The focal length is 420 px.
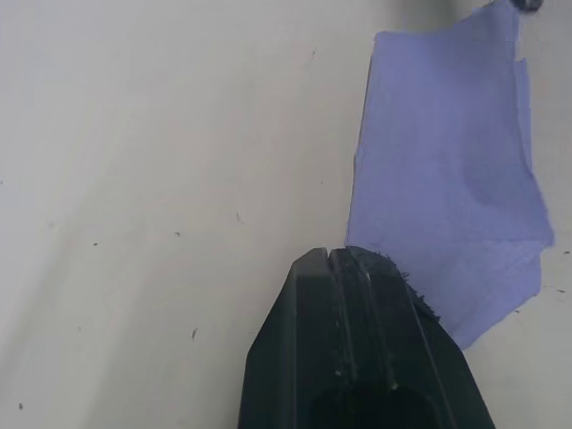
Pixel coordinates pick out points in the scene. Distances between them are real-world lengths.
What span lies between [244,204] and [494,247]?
2.49 inches

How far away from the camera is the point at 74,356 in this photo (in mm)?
97

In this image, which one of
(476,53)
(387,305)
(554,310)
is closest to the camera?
(387,305)

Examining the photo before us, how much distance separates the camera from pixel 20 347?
0.10 meters

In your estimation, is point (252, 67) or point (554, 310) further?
point (252, 67)

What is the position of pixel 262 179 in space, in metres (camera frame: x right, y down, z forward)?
(-0.006, -0.010, 0.116)

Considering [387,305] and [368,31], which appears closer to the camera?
[387,305]

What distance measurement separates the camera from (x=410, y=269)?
0.311 feet

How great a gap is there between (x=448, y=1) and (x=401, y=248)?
0.09 meters

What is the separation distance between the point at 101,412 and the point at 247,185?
0.211ft

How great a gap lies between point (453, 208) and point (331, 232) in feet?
0.10

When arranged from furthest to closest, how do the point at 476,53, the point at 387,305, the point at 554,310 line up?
the point at 476,53, the point at 554,310, the point at 387,305

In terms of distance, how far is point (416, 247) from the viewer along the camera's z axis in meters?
0.10

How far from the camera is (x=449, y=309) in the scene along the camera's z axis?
0.09m

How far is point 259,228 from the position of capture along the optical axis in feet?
0.35

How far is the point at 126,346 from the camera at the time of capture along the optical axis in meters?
0.10

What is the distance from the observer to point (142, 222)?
113 millimetres

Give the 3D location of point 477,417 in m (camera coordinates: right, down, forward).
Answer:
(0.027, 0.029, 0.056)

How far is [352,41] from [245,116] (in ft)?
0.15

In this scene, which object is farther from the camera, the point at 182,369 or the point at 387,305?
the point at 182,369

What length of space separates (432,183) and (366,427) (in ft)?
0.22

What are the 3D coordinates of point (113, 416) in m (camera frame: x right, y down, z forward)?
(-0.037, 0.044, 0.089)

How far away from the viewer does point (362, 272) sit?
0.07m
